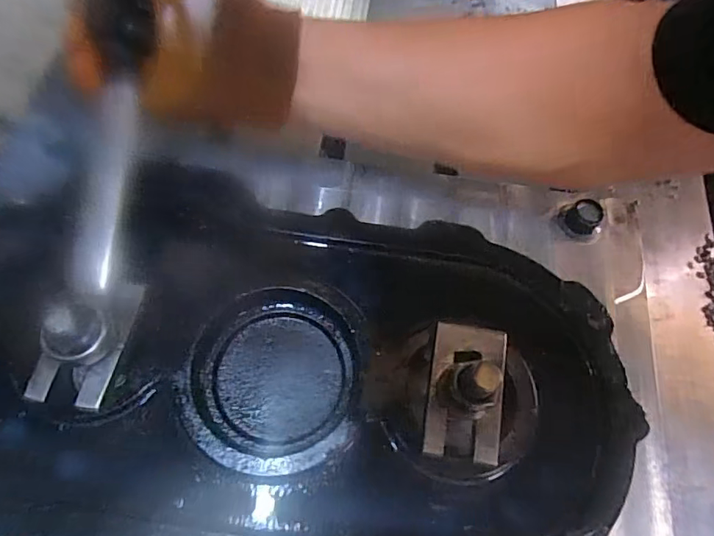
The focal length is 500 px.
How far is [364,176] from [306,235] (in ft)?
0.31

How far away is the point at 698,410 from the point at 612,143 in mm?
216

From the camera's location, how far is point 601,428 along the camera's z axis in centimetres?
28.2

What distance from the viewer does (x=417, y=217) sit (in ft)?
1.27

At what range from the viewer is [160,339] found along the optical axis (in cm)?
28.7

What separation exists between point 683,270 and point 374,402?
29.1 centimetres

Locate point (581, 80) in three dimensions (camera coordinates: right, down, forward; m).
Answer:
(0.119, -0.100, 0.267)

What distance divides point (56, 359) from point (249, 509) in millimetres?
128

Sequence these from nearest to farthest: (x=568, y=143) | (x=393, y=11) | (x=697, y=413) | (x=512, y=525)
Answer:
1. (x=512, y=525)
2. (x=568, y=143)
3. (x=697, y=413)
4. (x=393, y=11)

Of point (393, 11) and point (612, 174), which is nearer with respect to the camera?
point (612, 174)

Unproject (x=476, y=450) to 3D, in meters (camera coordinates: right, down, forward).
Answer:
(0.062, 0.095, 0.262)

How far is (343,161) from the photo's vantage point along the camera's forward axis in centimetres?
39.0

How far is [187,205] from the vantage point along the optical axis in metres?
0.30

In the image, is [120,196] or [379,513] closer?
[379,513]

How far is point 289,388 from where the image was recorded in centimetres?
30.6

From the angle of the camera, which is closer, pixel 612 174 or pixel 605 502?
pixel 605 502

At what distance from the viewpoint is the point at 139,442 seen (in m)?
0.27

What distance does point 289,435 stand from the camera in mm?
291

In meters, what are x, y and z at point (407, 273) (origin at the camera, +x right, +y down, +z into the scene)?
(0.032, 0.004, 0.319)

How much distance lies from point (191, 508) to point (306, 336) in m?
0.12

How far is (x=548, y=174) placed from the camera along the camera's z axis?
0.983 ft

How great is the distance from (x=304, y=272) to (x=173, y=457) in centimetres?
12.7

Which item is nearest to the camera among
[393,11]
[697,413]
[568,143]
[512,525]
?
[512,525]
